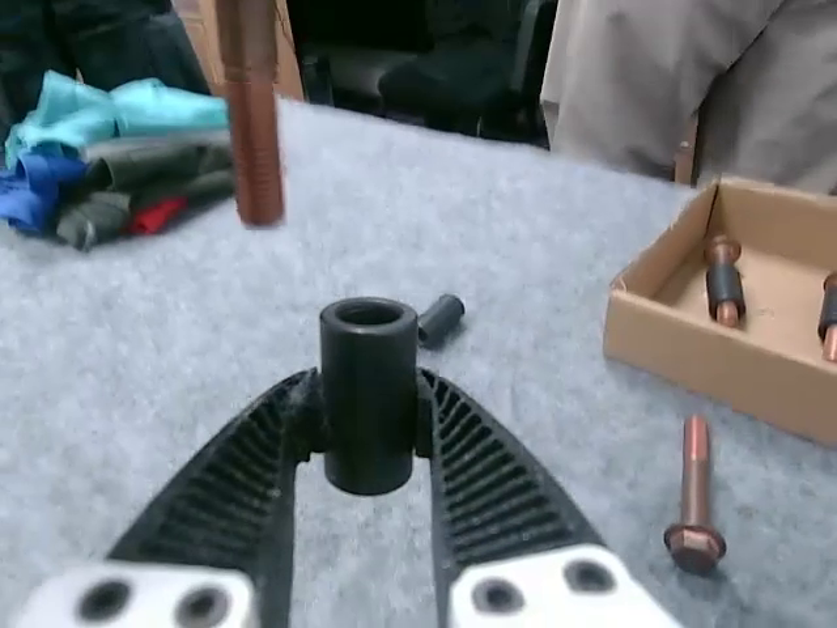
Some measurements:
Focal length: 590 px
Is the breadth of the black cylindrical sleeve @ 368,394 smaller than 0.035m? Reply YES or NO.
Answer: YES
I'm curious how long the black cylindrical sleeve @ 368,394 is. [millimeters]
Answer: Approximately 41mm
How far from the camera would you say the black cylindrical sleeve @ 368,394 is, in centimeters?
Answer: Approximately 11.4cm
